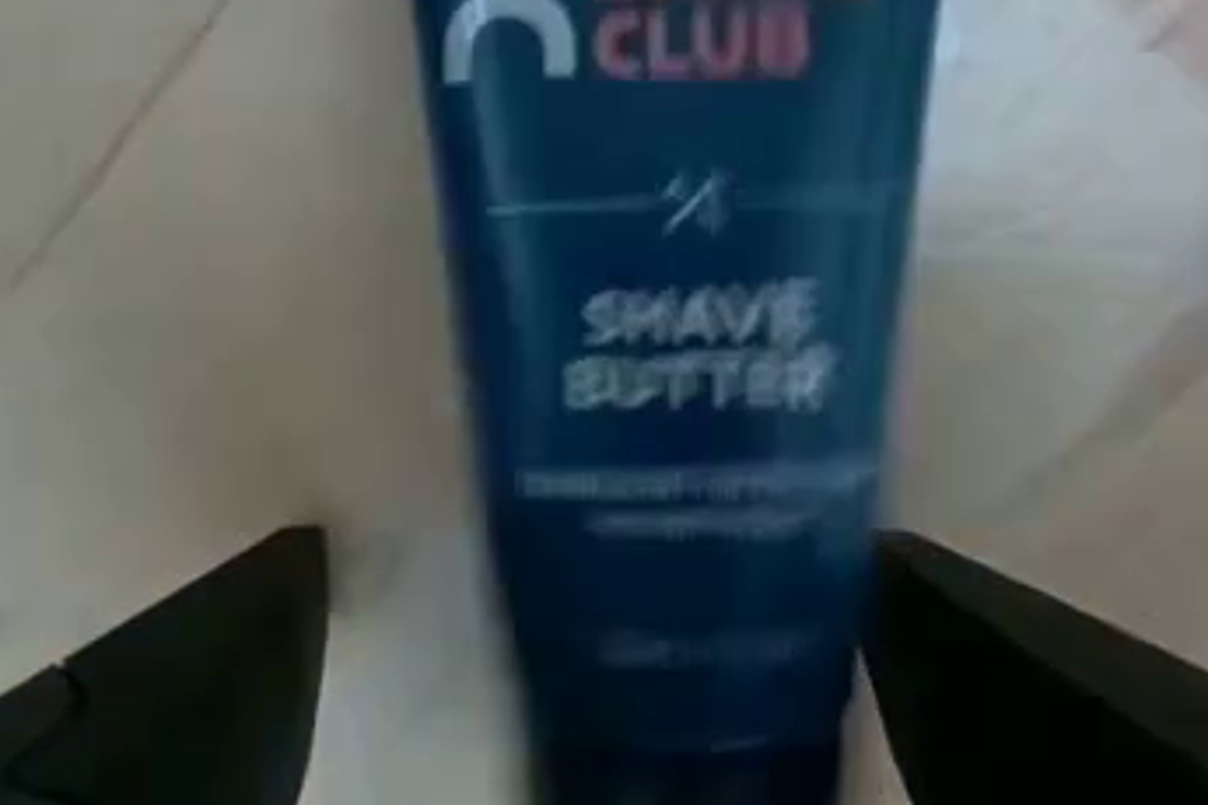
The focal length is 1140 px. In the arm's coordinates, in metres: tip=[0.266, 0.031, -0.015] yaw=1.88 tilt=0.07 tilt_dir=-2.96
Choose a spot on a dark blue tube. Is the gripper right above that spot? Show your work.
Dark blue tube: pixel (670, 344)
Where the gripper would land: (595, 571)
Error right in the picture: about 0.003 m
Error up in the picture: about 0.027 m
Picture right, in the arm's axes = (cos(yaw), sin(yaw)) = (cos(1.88), sin(1.88)) = (-0.304, 0.953)
Picture up, in the arm's axes = (-sin(yaw), cos(yaw)) = (-0.953, -0.304)
Move = error right * picture right + error up * picture up = 0.003 * (-0.304, 0.953) + 0.027 * (-0.953, -0.304) = (-0.027, -0.005) m
New position = tip + move = (0.266, 0.031) + (-0.027, -0.005) = (0.239, 0.026) m
Distance to move = sqrt((-0.027)^2 + (-0.005)^2) = 0.027 m
Lined up (within 0.02 m)? 0.027 >= 0.02, so no
